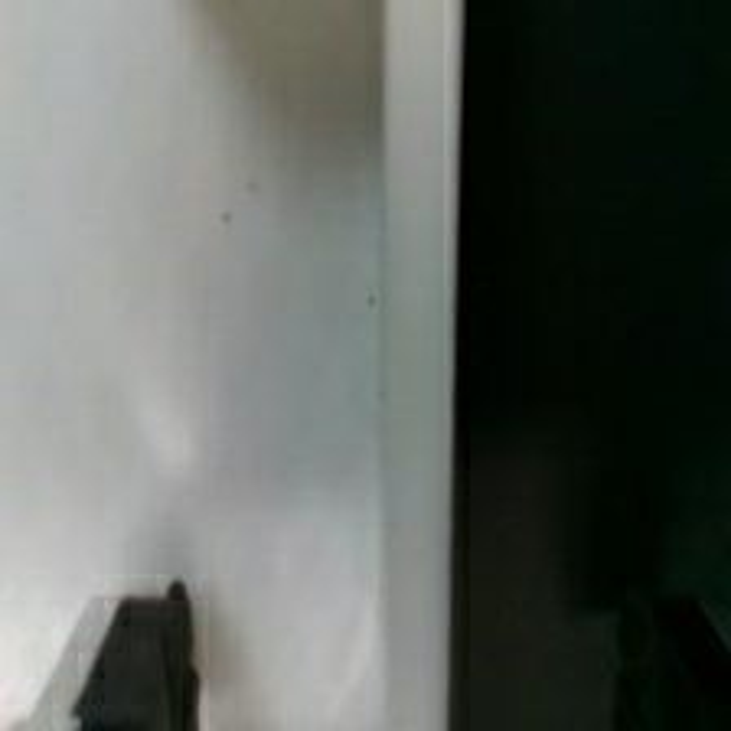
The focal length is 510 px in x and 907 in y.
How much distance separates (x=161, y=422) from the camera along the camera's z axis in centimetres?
8.6

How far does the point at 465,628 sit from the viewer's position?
0.266 ft

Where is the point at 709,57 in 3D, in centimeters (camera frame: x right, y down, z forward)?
(5.1, -2.6, 7.7)

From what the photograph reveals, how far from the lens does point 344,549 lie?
3.52 inches

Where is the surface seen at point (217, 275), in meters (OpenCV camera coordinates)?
(-0.024, -0.007, 0.082)

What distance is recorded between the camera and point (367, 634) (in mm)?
92

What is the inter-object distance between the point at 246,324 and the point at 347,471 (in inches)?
0.85

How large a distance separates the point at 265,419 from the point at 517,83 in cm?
5.0

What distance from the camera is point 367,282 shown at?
0.079m

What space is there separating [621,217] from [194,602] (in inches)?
3.14

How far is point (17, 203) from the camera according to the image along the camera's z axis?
0.080 m

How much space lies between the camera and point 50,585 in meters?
0.091

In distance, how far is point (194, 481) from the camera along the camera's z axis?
87 millimetres

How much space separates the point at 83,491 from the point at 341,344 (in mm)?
46

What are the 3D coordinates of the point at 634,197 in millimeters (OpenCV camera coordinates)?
(41, -14, 81)

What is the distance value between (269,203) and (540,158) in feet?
0.138

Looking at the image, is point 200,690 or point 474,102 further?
point 200,690

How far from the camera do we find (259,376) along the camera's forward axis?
8.4 centimetres

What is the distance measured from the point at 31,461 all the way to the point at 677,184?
108 millimetres
